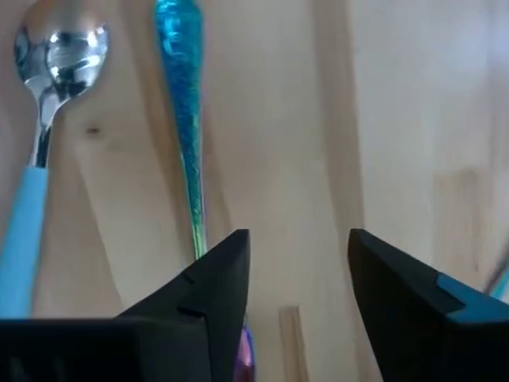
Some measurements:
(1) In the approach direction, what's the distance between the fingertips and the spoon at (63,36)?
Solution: About 4.8 cm, forward only.
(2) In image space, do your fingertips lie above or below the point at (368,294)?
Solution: The fingertips appear above the point at (368,294) in the picture.
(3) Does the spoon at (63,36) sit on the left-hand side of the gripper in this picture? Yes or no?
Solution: Yes.
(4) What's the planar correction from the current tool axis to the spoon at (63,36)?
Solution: It's 9.3 cm to the left and 6.4 cm up.
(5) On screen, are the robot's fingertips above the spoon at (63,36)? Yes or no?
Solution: No.
